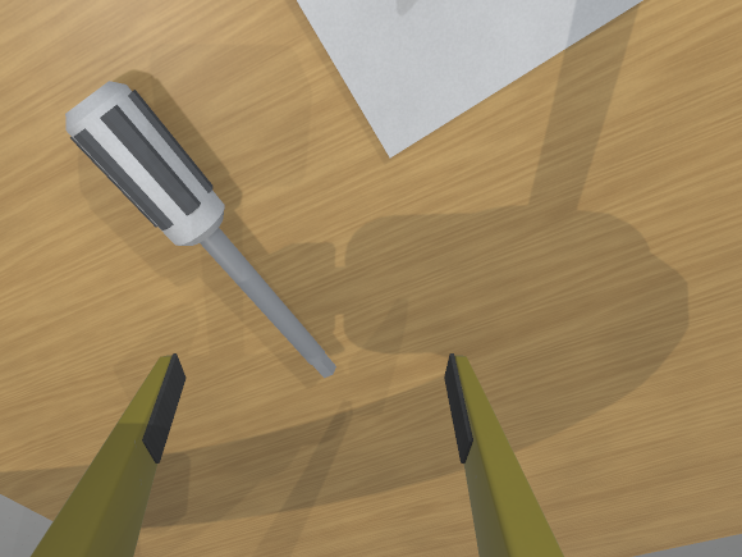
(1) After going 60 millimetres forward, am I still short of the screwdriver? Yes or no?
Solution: no
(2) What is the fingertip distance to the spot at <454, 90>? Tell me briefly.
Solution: About 92 millimetres from the spot at <454, 90>.
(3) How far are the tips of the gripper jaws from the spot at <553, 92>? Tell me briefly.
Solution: 110 millimetres.
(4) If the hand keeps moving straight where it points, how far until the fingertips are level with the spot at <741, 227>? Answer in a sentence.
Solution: I'd say 58 millimetres.
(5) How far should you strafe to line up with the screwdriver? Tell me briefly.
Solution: 40 millimetres left, approximately.
